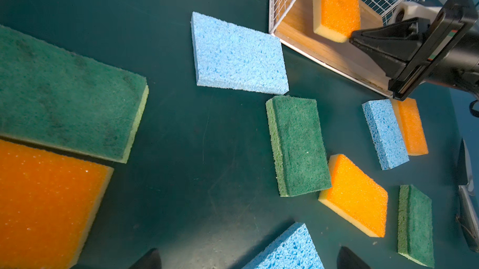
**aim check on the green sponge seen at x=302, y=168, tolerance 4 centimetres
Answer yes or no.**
no

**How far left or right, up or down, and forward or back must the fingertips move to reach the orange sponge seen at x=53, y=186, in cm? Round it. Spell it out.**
thirteen centimetres left, one centimetre up and three centimetres forward

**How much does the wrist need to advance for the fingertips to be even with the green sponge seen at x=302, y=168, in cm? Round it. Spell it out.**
eleven centimetres

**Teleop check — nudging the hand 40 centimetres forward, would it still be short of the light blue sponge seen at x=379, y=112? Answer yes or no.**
no

